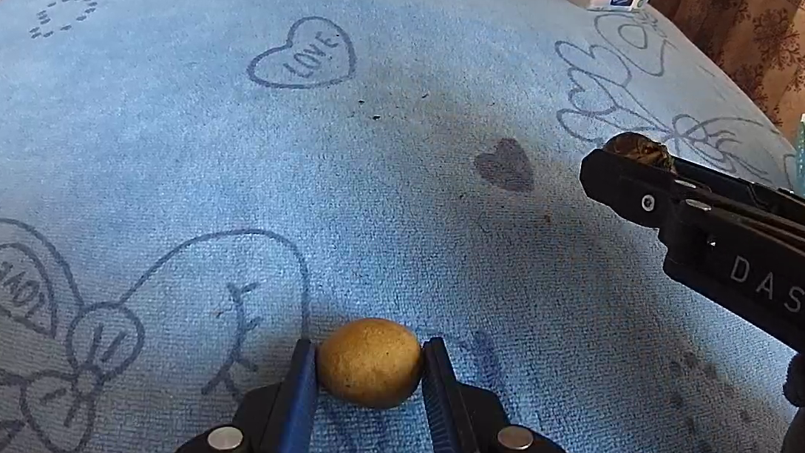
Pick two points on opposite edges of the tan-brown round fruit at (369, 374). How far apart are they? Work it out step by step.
Physical size ≈ 2.3 cm
Edges: (369, 318), (369, 407)
Size in pixels = 407 − 318 = 89 px
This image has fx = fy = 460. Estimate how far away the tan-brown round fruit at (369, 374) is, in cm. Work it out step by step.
Distance from the camera = focal length × physical size ÷ size in pixels = 460 × 2.3 ÷ 89 = 11.9 cm
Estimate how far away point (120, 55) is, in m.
0.221
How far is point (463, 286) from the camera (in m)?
0.159
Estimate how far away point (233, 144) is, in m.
0.187
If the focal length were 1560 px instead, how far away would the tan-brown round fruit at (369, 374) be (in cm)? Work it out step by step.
Distance from the camera = focal length × physical size ÷ size in pixels = 1560 × 2.3 ÷ 89 = 40.3 cm
